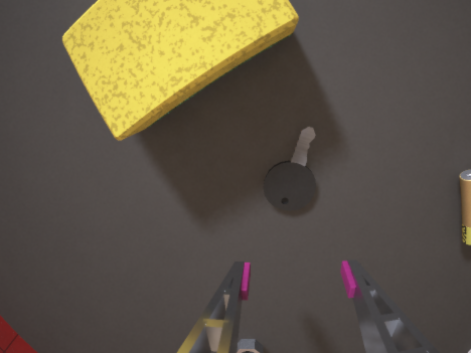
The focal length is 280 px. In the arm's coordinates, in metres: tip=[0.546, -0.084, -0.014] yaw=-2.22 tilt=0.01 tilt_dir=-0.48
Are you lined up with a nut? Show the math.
Nut: pixel (249, 346)
Where the gripper would land: (291, 220)
Error right in the picture ≈ -0.028 m
Error up in the picture ≈ -0.110 m
Picture right, in the arm's axes = (cos(yaw), sin(yaw)) = (cos(-2.22), sin(-2.22)) = (-0.605, -0.797)
Picture up, in the arm's axes = (-sin(yaw), cos(yaw)) = (0.797, -0.605)
Move = error right × picture right + error up × picture up = -0.028 × (-0.605, -0.797) + (-0.110) × (0.797, -0.605) = (-0.071, 0.089) m
Goal = tip + move = (0.546, -0.084) + (-0.071, 0.089) = (0.475, 0.005) m
Length of the move = √((-0.071)² + 0.089²) = 0.114 m
Lined up (within 0.02 m)? 0.114 ≥ 0.02, so no
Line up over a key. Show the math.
Key: pixel (292, 177)
Where the gripper would land: (291, 220)
Error right in the picture ≈ -0.001 m
Error up in the picture ≈ 0.027 m
Picture right, in the arm's axes = (cos(yaw), sin(yaw)) = (cos(-2.22), sin(-2.22)) = (-0.605, -0.797)
Picture up, in the arm's axes = (-sin(yaw), cos(yaw)) = (0.797, -0.605)
Move = error right × picture right + error up × picture up = -0.001 × (-0.605, -0.797) + 0.027 × (0.797, -0.605) = (0.022, -0.016) m
Goal = tip + move = (0.546, -0.084) + (0.022, -0.016) = (0.568, -0.100) m
Length of the move = √(0.022² + (-0.016)²) = 0.027 m
Lined up before moving (within 0.02 m)? 0.027 ≥ 0.02, so no
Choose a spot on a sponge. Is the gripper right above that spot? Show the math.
Sponge: pixel (177, 26)
Where the gripper would land: (291, 220)
Error right in the picture ≈ -0.047 m
Error up in the picture ≈ 0.099 m
Picture right, in the arm's axes = (cos(yaw), sin(yaw)) = (cos(-2.22), sin(-2.22)) = (-0.605, -0.797)
Picture up, in the arm's axes = (-sin(yaw), cos(yaw)) = (0.797, -0.605)
Move = error right × picture right + error up × picture up = -0.047 × (-0.605, -0.797) + 0.099 × (0.797, -0.605) = (0.107, -0.022) m
Goal = tip + move = (0.546, -0.084) + (0.107, -0.022) = (0.653, -0.106) m
Length of the move = √(0.107² + (-0.022)²) = 0.109 m
Lined up (within 0.02 m)? 0.109 ≥ 0.02, so no
